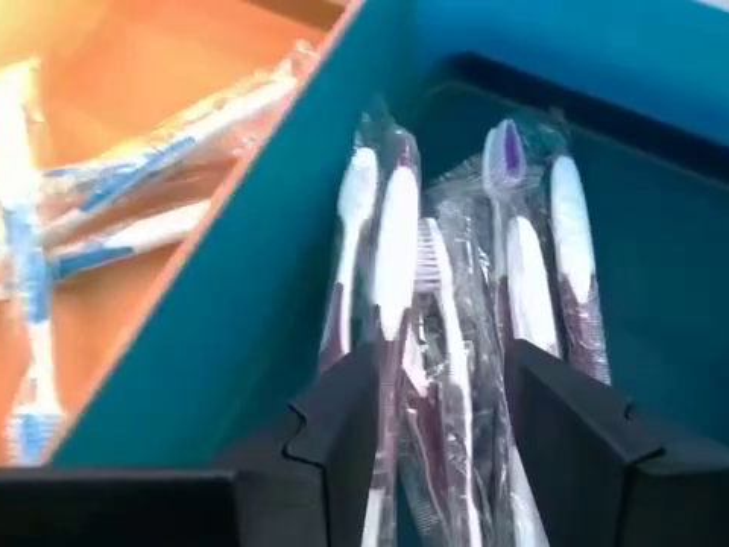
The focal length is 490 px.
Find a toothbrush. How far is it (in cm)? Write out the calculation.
Pixel: (570, 213)
Opposite edges: (558, 272), (594, 267)
Size in the image = sqrt((594 - 558)^2 + (272 - 267)^2) = 36 px
Real size: about 1.3 cm
Distance = focal length * real size / size in the image = 490 * 1.3 / 36 = 17.7 cm
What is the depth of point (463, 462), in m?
0.151
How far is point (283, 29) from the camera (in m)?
0.241
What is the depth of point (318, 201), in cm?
17.7
